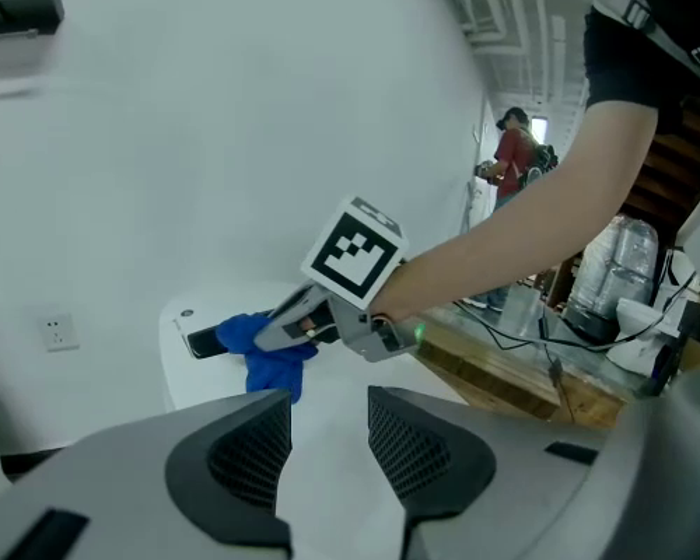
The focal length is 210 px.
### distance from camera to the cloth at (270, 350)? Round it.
approximately 23 centimetres

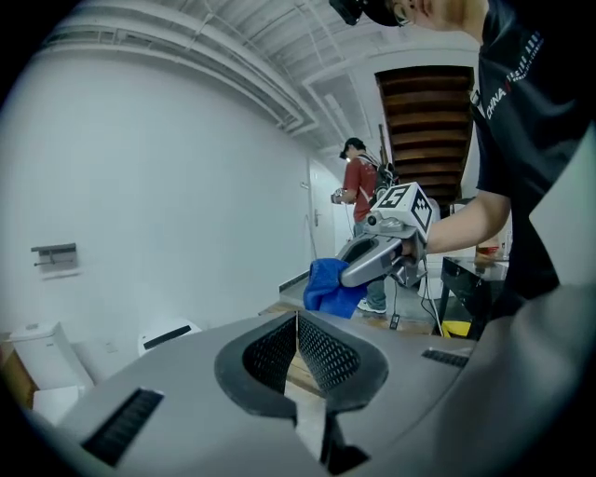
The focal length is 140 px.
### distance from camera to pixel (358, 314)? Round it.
approximately 112 centimetres

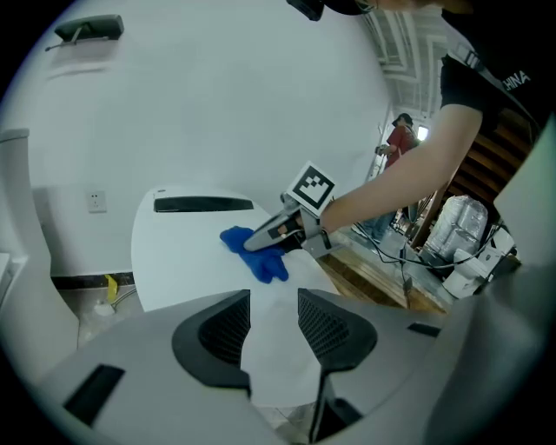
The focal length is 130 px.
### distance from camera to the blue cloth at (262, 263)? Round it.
approximately 24 centimetres

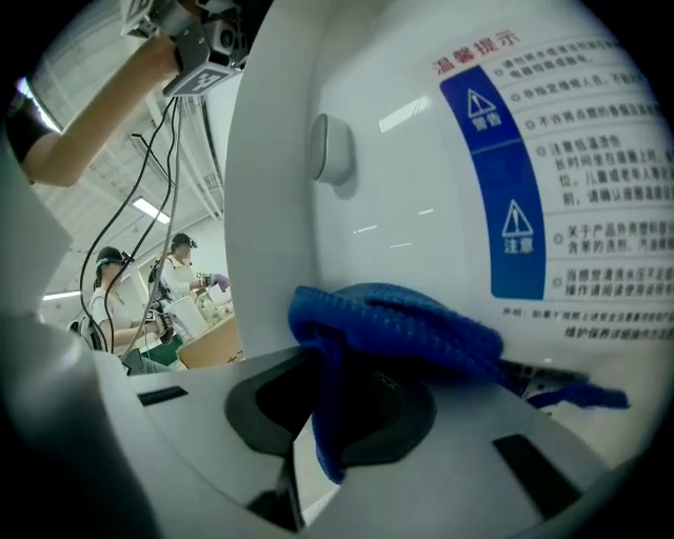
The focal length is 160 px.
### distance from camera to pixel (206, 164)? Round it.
approximately 180 centimetres

